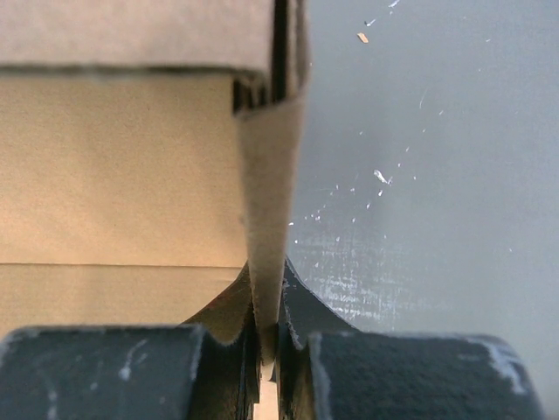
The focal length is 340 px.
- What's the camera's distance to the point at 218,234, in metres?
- 0.160 metres
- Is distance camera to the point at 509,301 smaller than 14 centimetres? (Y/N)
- N
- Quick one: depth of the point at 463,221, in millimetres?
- 219 millimetres
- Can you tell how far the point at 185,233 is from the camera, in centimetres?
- 15.8 centimetres
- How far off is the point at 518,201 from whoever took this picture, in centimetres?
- 22.2 centimetres
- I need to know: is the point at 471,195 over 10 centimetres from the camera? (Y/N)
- Y
